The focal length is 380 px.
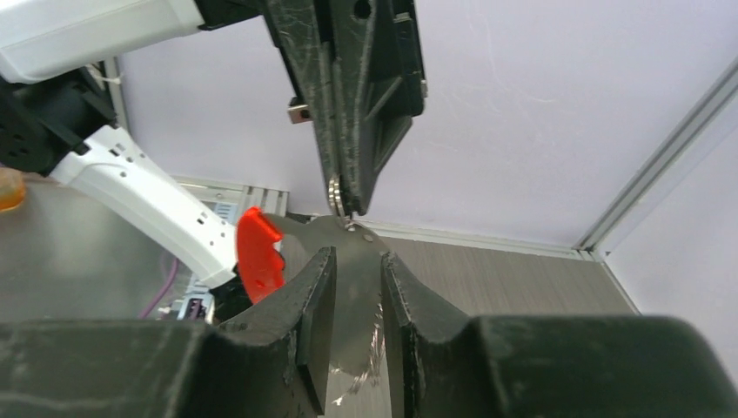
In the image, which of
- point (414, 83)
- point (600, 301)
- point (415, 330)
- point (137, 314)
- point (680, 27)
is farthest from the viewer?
point (600, 301)

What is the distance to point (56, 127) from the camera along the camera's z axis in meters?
0.316

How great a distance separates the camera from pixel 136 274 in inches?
22.00

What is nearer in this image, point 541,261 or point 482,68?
point 482,68

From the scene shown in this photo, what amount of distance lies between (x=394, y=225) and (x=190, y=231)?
18.68 inches

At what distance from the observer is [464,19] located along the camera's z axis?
0.571 m

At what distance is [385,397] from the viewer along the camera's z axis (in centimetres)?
50.7

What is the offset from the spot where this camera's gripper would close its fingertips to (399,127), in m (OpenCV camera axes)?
(0.021, -0.063, 0.046)

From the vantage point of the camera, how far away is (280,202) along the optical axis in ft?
2.457

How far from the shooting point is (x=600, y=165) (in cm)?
76.8

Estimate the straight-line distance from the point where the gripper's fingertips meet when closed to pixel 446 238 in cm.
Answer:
67.4

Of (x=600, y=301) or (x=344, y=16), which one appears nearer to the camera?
(x=344, y=16)

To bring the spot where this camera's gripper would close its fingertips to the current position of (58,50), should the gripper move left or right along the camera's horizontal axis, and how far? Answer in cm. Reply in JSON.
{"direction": "left", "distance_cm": 22.3}

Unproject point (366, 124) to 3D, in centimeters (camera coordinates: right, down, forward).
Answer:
(0.1, -3.8, 16.0)

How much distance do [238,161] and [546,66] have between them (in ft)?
1.868

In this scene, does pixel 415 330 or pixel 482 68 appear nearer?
pixel 415 330

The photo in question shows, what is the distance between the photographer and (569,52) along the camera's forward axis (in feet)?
2.012

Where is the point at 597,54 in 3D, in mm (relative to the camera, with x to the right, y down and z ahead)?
(386, -264, 617)

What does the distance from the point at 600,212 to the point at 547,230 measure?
11.9 centimetres

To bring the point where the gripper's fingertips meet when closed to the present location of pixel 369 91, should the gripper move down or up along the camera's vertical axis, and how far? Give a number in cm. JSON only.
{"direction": "up", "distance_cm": 7.5}

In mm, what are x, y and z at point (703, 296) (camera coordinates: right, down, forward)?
(600, 146, 658)

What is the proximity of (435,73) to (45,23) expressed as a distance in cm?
50.7

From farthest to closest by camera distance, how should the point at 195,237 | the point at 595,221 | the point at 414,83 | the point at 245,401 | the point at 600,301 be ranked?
1. the point at 595,221
2. the point at 600,301
3. the point at 195,237
4. the point at 414,83
5. the point at 245,401

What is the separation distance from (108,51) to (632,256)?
0.955 m

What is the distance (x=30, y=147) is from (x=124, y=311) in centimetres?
28.0

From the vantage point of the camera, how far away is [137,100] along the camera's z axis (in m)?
0.622

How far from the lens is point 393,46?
0.177 metres
